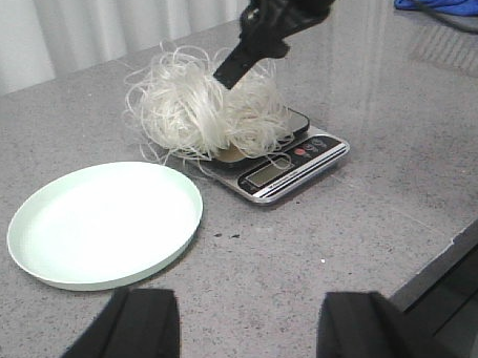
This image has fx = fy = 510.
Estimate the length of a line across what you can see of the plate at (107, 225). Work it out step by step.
Actual span ≈ 17.9 cm
Opposite edges: (8, 250), (201, 202)
Span in the image = sqrt((201 - 8)^2 + (250 - 202)^2) = 199 px
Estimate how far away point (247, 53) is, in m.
0.424
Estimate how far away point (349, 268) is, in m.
0.458
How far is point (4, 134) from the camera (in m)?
0.683
